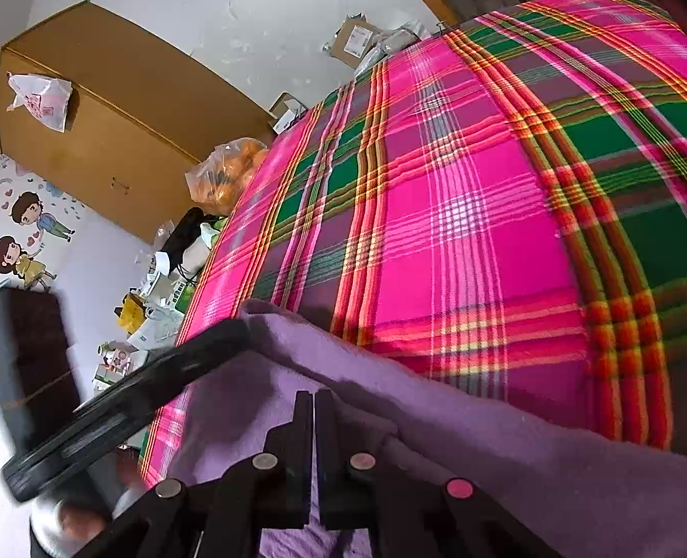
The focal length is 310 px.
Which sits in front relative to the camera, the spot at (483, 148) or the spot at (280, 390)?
spot at (280, 390)
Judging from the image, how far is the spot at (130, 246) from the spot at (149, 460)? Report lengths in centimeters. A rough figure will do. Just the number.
163
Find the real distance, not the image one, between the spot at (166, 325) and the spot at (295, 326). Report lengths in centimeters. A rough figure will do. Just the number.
96
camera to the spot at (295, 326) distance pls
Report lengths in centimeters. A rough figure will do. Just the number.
16
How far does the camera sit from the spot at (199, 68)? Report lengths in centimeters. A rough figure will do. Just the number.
113
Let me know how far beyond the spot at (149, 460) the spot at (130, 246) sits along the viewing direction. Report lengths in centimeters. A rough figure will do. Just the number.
122
